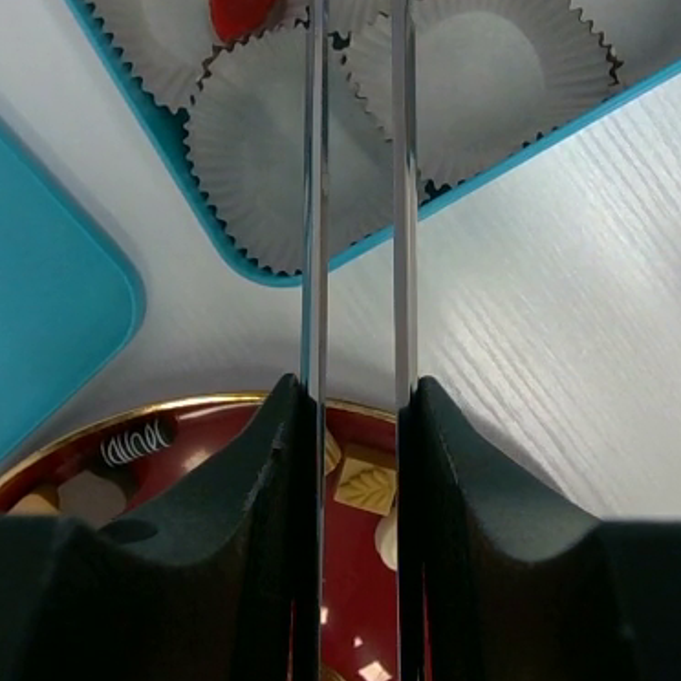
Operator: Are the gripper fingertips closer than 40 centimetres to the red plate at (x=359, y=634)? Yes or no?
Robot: Yes
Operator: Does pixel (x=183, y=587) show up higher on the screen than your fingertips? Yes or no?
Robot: No
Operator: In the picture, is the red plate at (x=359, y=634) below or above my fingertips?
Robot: Below
